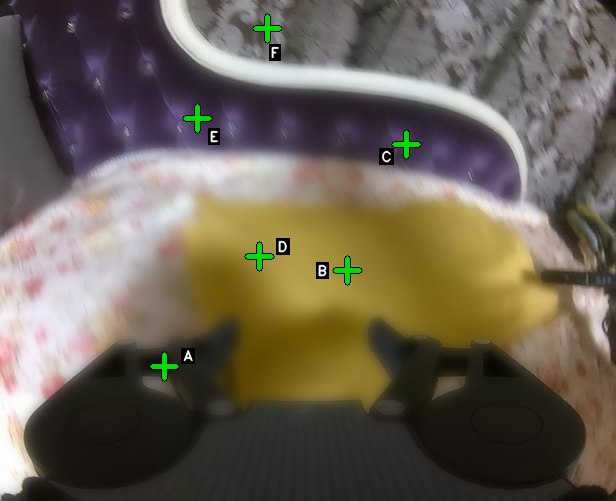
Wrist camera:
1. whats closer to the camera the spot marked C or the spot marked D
spot marked D
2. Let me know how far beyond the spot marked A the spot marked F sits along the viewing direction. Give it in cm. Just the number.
30.4
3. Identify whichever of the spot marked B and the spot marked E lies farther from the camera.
spot marked E
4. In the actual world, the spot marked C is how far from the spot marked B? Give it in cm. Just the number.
32.7
